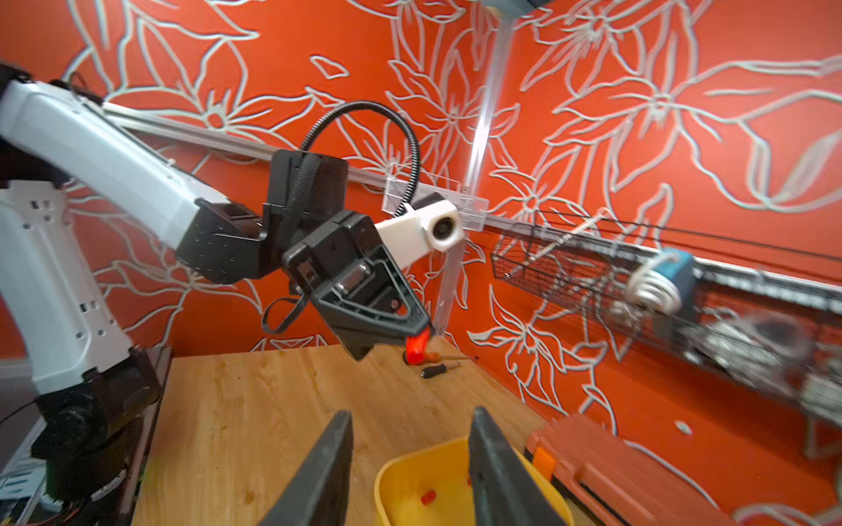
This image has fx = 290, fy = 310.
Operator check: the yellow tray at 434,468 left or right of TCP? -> right
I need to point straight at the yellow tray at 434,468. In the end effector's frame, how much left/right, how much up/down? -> right: 3.1 centimetres and down: 37.0 centimetres
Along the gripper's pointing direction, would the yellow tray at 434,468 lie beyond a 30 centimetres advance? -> nope
